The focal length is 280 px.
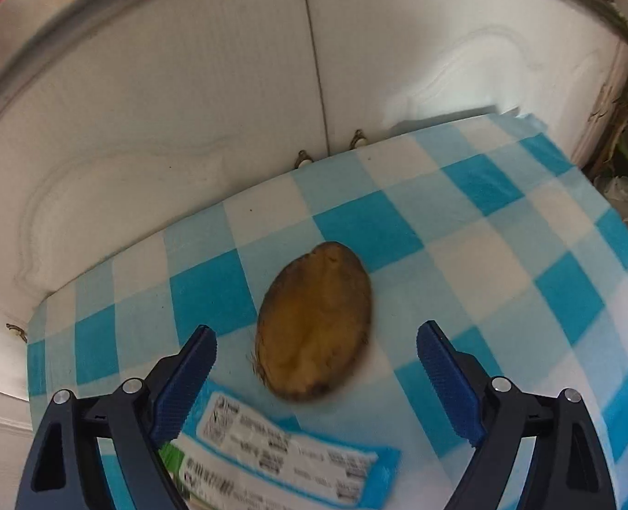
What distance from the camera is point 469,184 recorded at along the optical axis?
0.627 feet

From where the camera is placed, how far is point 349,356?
130mm

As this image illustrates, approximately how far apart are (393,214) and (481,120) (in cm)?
17.2

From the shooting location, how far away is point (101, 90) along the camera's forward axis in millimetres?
108

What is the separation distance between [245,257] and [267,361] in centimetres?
7.5

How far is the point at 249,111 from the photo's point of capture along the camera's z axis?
171 mm

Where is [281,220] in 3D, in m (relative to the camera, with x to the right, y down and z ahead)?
(-0.023, -0.024, 0.195)

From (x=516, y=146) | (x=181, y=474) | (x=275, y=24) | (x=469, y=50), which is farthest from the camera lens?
(x=516, y=146)

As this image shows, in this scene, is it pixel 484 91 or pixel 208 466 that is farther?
pixel 484 91

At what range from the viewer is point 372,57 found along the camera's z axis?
16.8cm

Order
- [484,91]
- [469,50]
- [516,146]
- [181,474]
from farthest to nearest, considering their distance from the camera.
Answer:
[484,91], [516,146], [469,50], [181,474]

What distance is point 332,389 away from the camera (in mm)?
127

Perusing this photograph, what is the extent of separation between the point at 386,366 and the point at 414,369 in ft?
0.05

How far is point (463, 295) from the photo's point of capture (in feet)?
0.49

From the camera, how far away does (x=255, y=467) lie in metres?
0.10

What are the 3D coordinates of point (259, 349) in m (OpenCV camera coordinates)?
(-0.027, 0.048, 0.136)

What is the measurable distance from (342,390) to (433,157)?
0.19 meters

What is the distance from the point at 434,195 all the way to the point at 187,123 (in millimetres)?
179

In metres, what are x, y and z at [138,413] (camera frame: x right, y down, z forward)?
(-0.049, 0.044, 0.058)

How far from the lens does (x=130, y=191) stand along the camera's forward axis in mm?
173

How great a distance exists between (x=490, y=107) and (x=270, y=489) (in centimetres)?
40.1

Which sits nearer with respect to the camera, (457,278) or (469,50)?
(457,278)

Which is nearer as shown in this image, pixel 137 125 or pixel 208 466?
pixel 208 466
